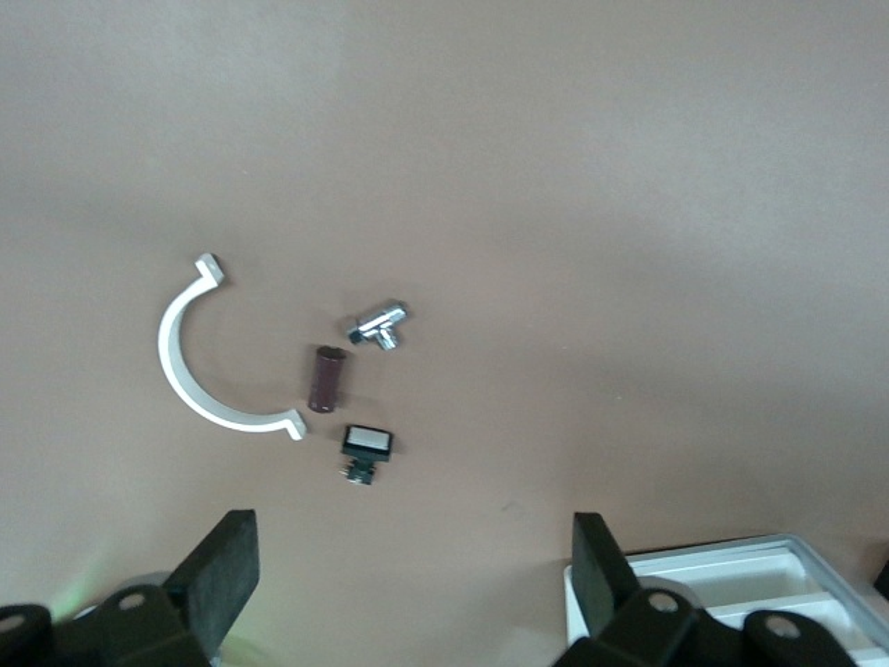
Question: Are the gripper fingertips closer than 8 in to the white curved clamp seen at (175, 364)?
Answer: Nope

